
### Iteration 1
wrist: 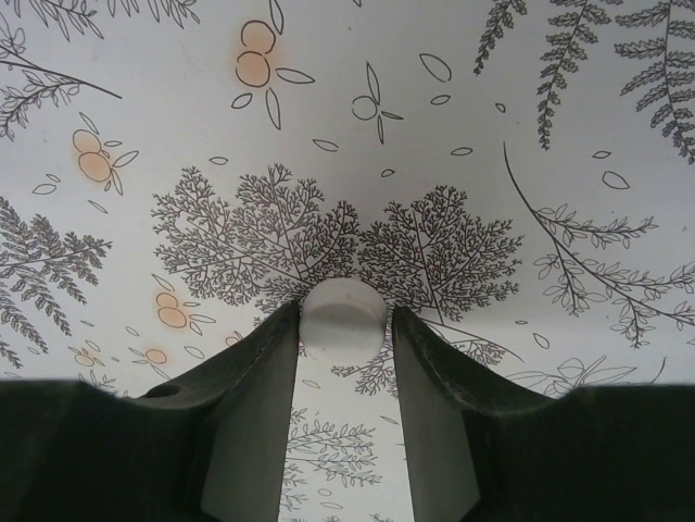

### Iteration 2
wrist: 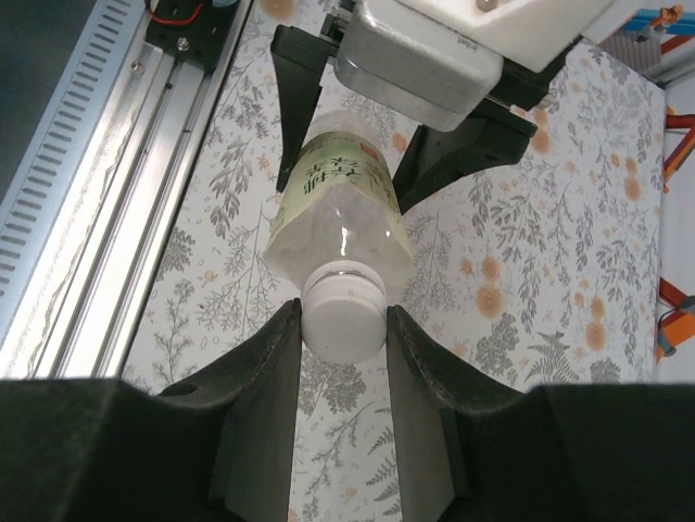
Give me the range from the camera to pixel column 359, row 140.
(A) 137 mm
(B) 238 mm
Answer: B
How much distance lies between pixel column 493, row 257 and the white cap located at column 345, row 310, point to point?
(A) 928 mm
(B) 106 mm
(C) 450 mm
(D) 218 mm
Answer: C
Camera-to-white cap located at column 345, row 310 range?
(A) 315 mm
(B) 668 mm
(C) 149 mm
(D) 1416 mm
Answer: C
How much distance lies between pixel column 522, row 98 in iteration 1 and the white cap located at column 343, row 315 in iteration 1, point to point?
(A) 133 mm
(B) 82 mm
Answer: B
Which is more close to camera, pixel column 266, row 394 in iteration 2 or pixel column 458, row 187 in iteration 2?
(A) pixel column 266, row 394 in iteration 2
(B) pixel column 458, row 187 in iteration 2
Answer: A
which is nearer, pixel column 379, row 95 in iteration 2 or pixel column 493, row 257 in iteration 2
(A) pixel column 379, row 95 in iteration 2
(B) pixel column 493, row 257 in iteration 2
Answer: A
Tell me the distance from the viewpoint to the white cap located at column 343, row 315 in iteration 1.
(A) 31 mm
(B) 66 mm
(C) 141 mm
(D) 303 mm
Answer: C
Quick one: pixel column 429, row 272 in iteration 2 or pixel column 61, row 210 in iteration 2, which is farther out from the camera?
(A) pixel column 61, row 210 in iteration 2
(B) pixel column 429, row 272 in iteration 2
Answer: B
